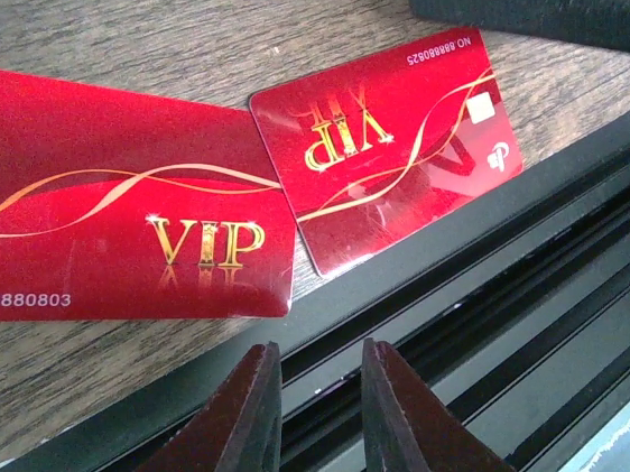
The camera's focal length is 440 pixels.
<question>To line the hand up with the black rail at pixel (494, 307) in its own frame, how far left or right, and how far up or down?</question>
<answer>Right: 6.0 cm, down: 2.3 cm.</answer>
